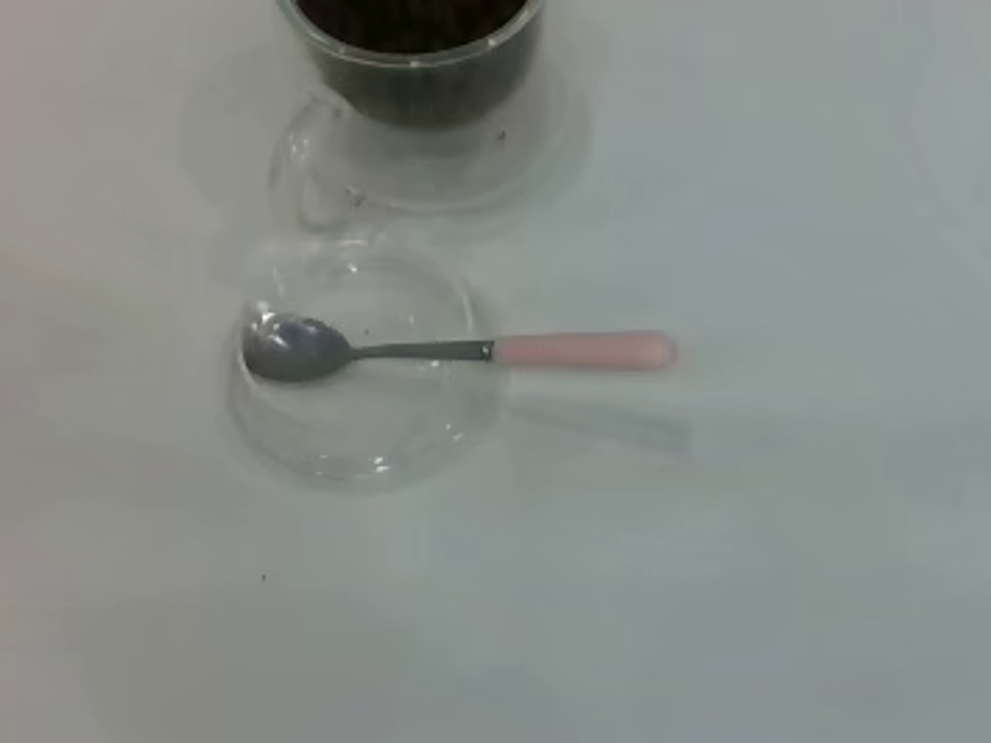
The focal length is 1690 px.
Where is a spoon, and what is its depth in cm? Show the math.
Pixel: (291, 350)
Opposite edges: (244, 347), (674, 347)
Size in the image = 674 - 244 = 430 px
Real size: about 13.6 cm
Depth = focal length * real size / size in the image = 1690 * 13.6 / 430 = 53.5 cm
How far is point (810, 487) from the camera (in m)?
0.529
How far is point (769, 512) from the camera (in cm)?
52.4
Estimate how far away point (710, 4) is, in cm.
62.5
